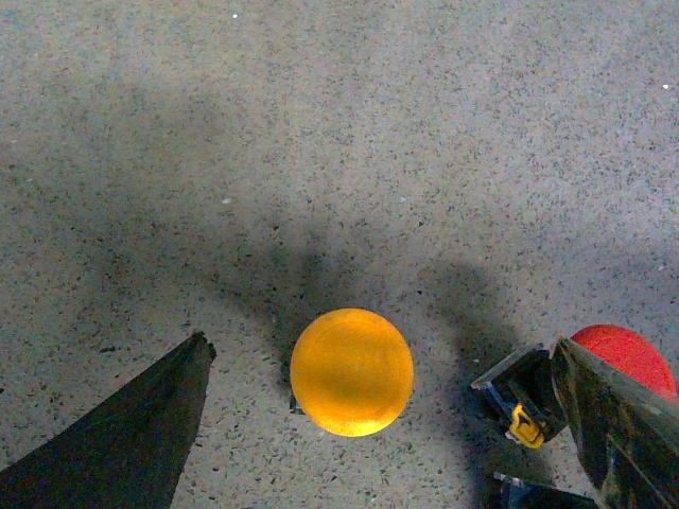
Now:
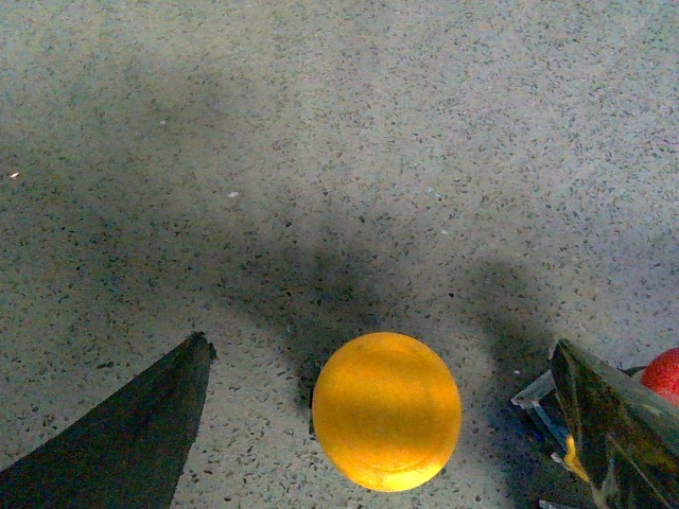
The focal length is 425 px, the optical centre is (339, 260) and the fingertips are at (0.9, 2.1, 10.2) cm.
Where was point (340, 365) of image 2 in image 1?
[314, 332]
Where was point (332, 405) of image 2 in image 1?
[306, 364]
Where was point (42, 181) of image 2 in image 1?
[55, 186]
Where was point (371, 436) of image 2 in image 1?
[338, 388]
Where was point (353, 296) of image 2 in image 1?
[332, 292]
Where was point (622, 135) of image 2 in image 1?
[573, 155]
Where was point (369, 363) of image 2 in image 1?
[338, 331]
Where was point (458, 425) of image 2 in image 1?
[408, 384]
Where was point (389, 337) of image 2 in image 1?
[355, 312]
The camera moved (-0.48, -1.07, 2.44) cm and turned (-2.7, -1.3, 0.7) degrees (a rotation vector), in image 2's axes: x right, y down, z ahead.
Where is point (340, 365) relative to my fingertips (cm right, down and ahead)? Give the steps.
Same point in image 1: (314, 332)
Lens distortion: small
Without the rotation = (314, 332) rotated by (2.7, 1.3, -0.7) degrees = (325, 312)
Disparity in y = 312 - 365 = -53 px
Pixels from centre = 312 - 260 = 52 px
Depth = (focal length × move down - pixels from centre × move ahead) / disparity = (425 × (-1.07) - 52 × 2.44) / (-53) = (-454.75 - 126.88) / (-53) = -581.63 / (-53) = 11.0 cm
Right of the camera = (x - centre x) × depth / focal length = (340 - 339) × 11.0 / 425 = 0.0 cm
Down from the camera = (y - centre y) × depth / focal length = (365 - 260) × 11.0 / 425 = 2.7 cm
From the fingertips = (right, down, depth) - fingertips = (0.0, 2.7, 11.0) - (0.9, 2.1, 10.2) = (-0.9, 0.6, 0.8) cm
Is that point where the fingertips would close? yes
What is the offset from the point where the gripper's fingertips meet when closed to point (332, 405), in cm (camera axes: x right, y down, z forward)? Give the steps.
Same point in image 1: (306, 364)
Lens distortion: small
Without the rotation = (306, 364) rotated by (2.7, 1.3, -0.7) degrees = (317, 343)
Disparity in y = 343 - 405 = -62 px
Pixels from centre = 343 - 260 = 83 px
Depth = (focal length × move down - pixels from centre × move ahead) / disparity = (425 × (-1.07) - 83 × 2.44) / (-62) = (-454.75 - 202.52) / (-62) = -657.27 / (-62) = 10.6 cm
Right of the camera = (x - centre x) × depth / focal length = (332 - 339) × 10.6 / 425 = -0.2 cm
Down from the camera = (y - centre y) × depth / focal length = (405 - 260) × 10.6 / 425 = 3.6 cm
From the fingertips = (right, down, depth) - fingertips = (-0.2, 3.6, 10.6) - (0.9, 2.1, 10.2) = (-1.1, 1.5, 0.4) cm
Is that point where the fingertips would close? maybe
